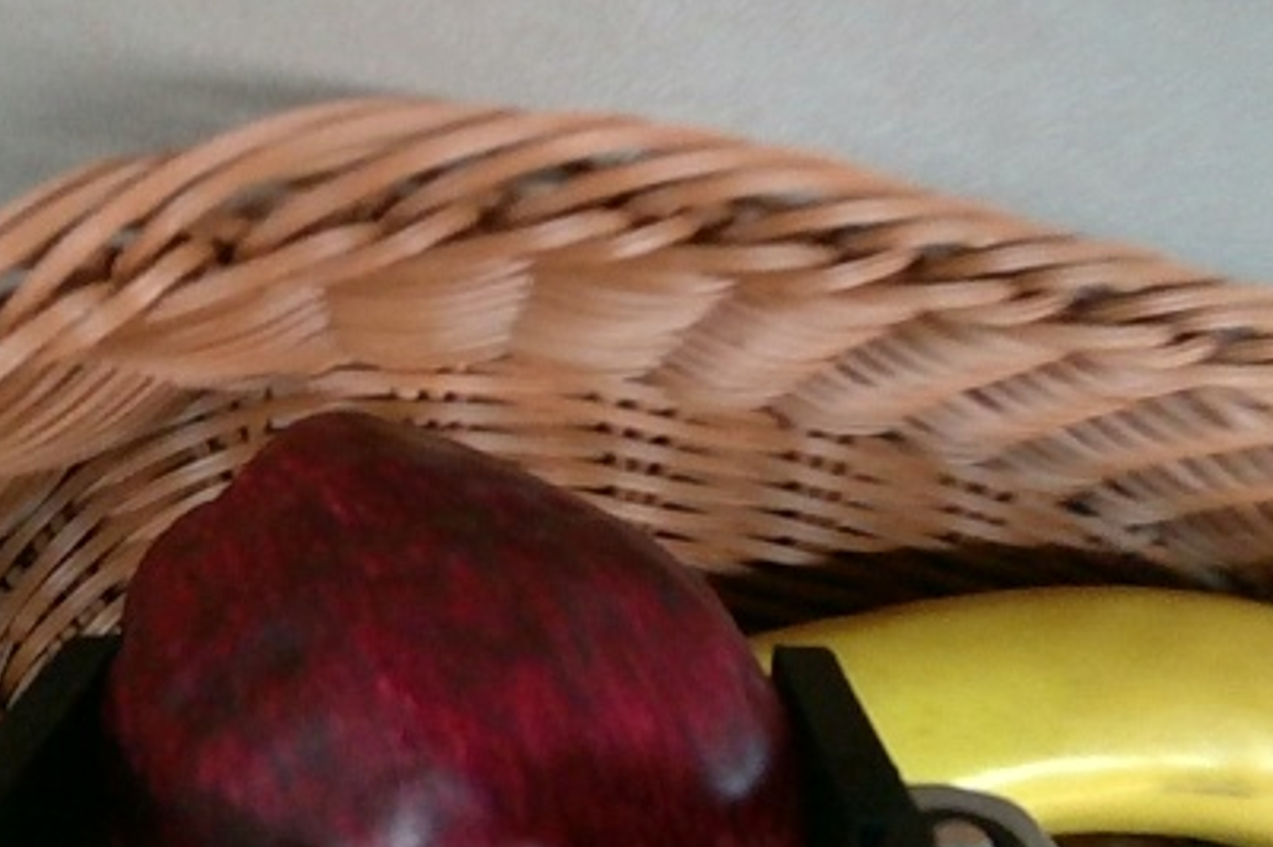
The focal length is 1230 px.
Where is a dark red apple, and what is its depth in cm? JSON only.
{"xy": [442, 740], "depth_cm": 11.3}
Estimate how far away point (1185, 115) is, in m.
0.23
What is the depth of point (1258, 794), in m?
0.19
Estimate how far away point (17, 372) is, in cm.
13.0
